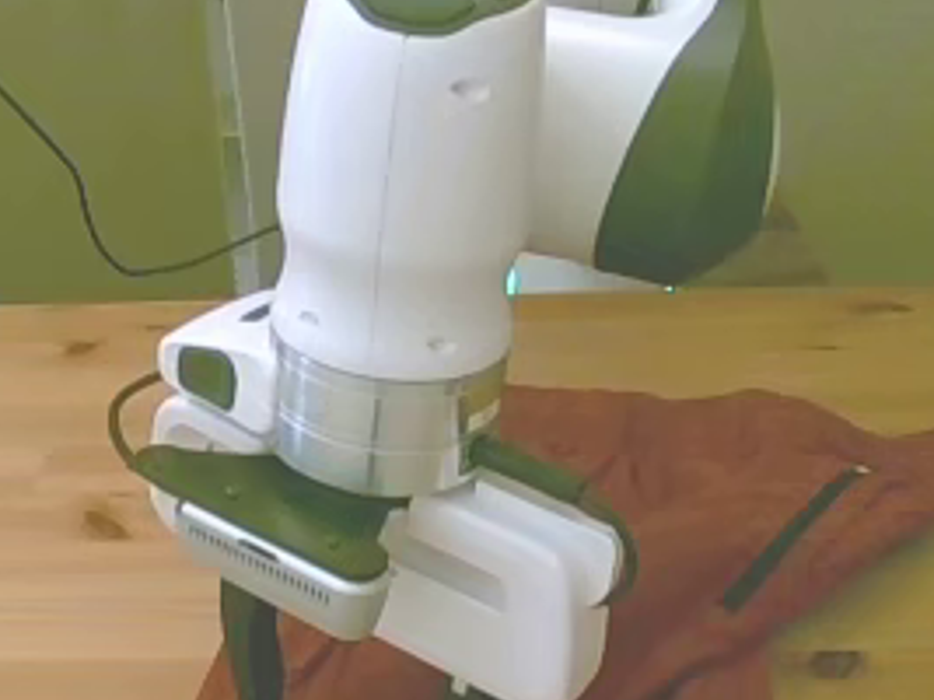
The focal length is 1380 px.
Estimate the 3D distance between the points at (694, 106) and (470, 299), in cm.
11.2
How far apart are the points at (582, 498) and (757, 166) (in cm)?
13.8
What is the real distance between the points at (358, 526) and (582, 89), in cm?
18.1
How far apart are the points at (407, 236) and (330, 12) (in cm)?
7.2
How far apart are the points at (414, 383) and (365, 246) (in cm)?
5.2
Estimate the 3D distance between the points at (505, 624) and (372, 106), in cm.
19.1
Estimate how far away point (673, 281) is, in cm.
52.4
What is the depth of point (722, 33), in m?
0.51
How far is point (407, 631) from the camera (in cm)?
52.3
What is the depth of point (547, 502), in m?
0.48
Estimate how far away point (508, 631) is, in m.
0.49
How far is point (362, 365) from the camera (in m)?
0.46
